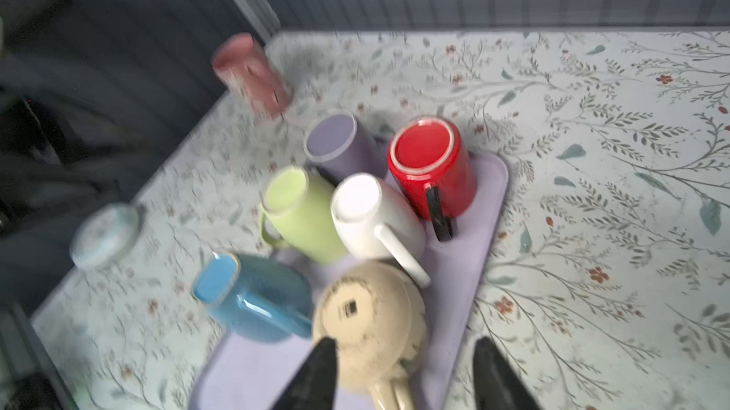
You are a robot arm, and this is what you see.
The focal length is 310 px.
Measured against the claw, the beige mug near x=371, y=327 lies left.
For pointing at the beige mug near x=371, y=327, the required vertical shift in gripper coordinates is down.
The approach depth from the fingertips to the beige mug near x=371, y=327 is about 10.5 centimeters.
